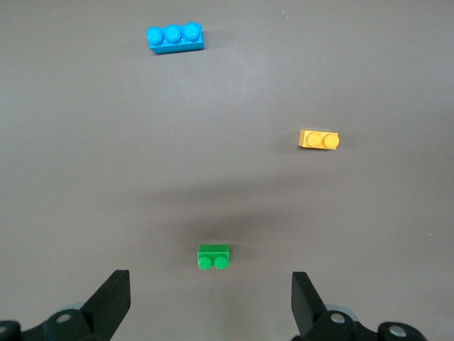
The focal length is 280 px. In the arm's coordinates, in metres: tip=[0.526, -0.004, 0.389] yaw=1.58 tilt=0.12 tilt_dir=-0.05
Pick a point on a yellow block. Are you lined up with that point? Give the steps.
Yellow block: pixel (322, 140)
Going straight down, the gripper lands at: (225, 164)
Gap right in the picture ~ 0.178 m
Gap up in the picture ~ 0.048 m
Picture right, in the arm's axes = (cos(yaw), sin(yaw)) = (cos(1.58), sin(1.58)) = (-0.009, 1.000)
Picture up, in the arm's axes = (-sin(yaw), cos(yaw)) = (-1.000, -0.009)
Move = gap right * picture right + gap up * picture up = 0.178 * (-0.009, 1.000) + 0.048 * (-1.000, -0.009) = (-0.050, 0.178) m
Goal = tip + move = (0.526, -0.004) + (-0.050, 0.178) = (0.476, 0.174) m
Length of the move = sqrt((-0.050)**2 + 0.178**2) = 0.185 m
Lined up (within 0.02 m)? 0.185 >= 0.02, so no
